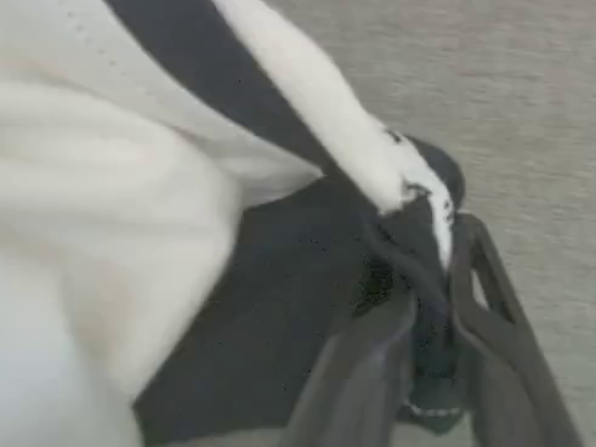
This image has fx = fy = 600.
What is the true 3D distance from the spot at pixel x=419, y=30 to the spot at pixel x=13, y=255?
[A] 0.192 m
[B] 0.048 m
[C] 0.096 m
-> [C]
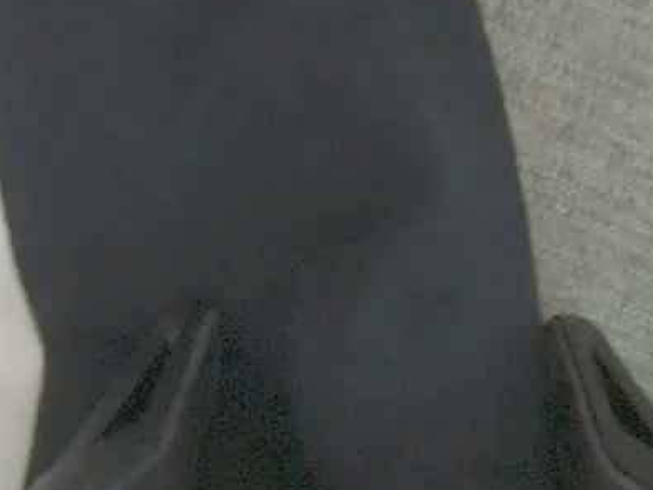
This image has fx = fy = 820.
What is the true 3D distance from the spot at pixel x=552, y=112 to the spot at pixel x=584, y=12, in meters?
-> 0.013 m
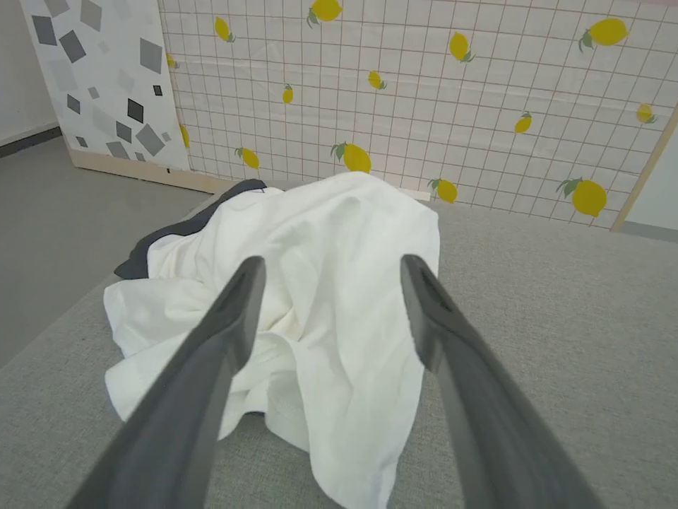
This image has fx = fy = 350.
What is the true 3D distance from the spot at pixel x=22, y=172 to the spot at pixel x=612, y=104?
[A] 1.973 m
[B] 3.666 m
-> [A]
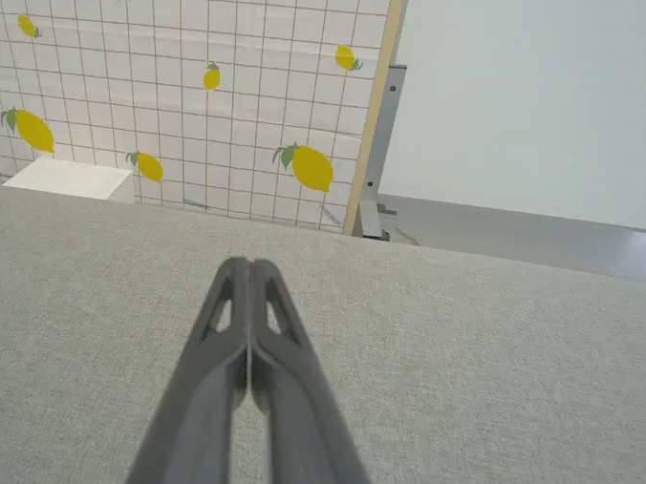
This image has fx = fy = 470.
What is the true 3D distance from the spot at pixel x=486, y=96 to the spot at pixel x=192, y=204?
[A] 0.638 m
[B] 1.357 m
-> [A]
